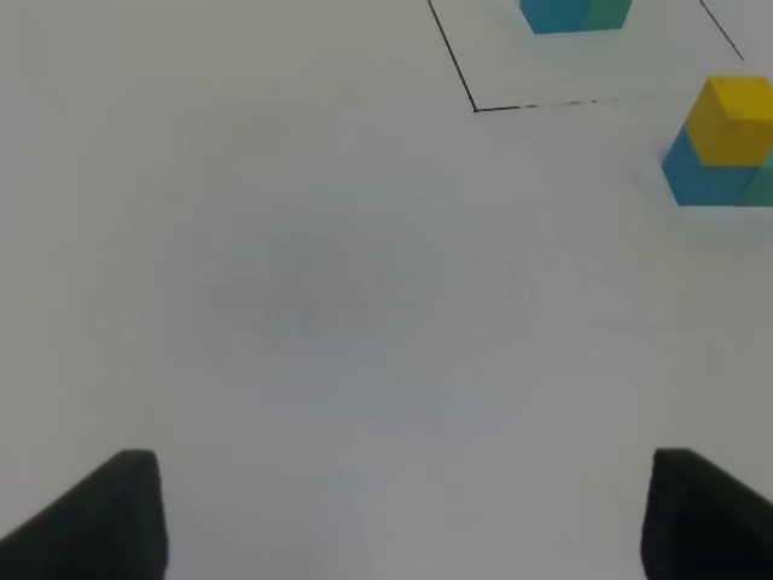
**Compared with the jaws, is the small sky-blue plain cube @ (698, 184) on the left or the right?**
Right.

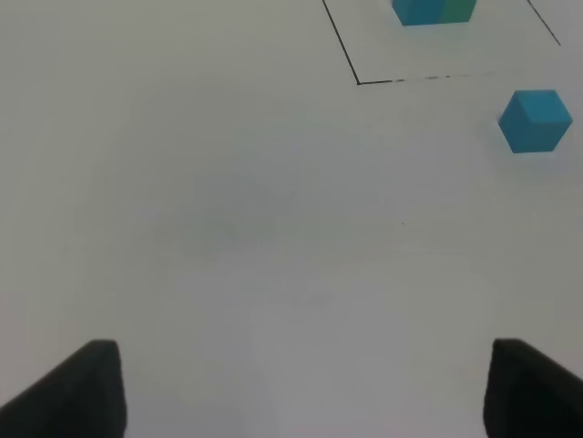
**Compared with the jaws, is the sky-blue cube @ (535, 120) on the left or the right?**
Right.

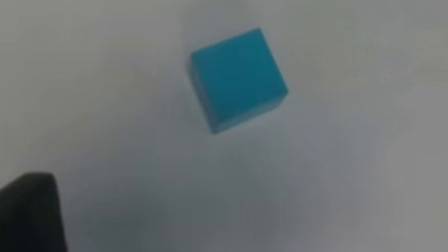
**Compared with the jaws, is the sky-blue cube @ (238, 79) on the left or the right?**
Left.

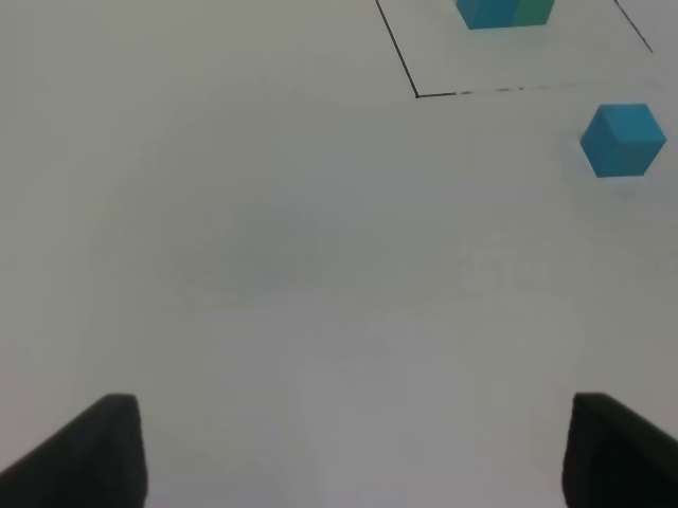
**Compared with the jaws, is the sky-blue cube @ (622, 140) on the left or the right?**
Right.

